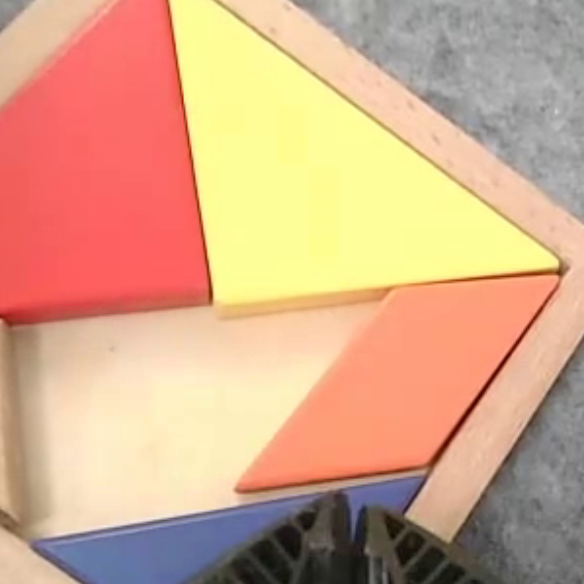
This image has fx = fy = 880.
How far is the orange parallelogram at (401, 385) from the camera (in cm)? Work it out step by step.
Real size: about 2.6 cm
Endpoints: (348, 344), (456, 428)
Size in the image = sqrt((456 - 348)^2 + (428 - 344)^2) = 137 px
Depth = focal length * real size / size in the image = 880 * 2.6 / 137 = 16.7 cm
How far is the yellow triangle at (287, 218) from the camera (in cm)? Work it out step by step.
Real size: about 4.9 cm
Endpoints: (219, 309), (367, 114)
Size in the image = sqrt((367 - 219)^2 + (309 - 114)^2) = 245 px
Depth = focal length * real size / size in the image = 880 * 4.9 / 245 = 17.6 cm
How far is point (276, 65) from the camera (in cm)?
17.3
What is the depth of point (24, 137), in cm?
15.8
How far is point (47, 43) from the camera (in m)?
0.164
